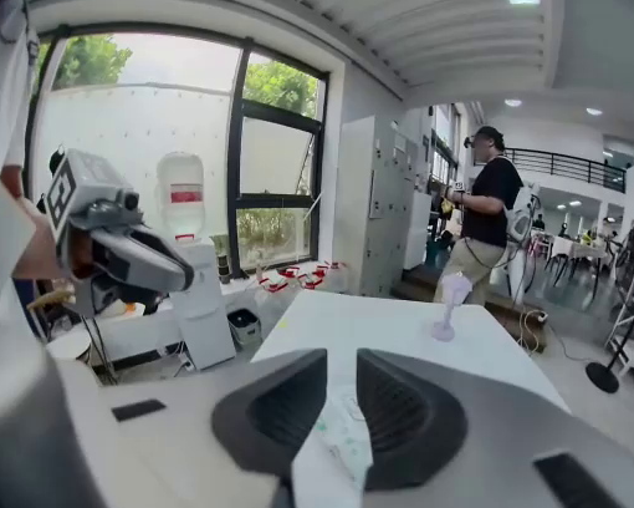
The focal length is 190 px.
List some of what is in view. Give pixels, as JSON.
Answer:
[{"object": "pack", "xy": [342, 433]}]

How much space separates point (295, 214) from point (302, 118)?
3.356 feet

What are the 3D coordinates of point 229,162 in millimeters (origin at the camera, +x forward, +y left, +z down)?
(1411, 736, -747)

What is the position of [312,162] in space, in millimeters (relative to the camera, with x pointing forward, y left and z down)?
(1961, 64, -1012)

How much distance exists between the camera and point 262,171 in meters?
1.703

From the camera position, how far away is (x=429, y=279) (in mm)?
2125

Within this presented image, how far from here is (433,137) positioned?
3129 millimetres

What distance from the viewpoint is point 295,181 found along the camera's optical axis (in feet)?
6.411

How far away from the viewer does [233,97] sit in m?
1.254

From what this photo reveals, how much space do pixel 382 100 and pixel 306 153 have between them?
1.260 meters

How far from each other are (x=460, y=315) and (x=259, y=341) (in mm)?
1456

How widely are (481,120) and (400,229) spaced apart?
20.794 ft

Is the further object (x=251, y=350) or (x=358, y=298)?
(x=251, y=350)

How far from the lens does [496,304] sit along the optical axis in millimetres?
1487

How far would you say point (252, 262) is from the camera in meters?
1.559

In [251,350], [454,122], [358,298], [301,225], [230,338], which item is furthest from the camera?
[454,122]

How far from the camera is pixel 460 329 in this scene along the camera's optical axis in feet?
1.449

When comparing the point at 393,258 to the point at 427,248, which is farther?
the point at 427,248
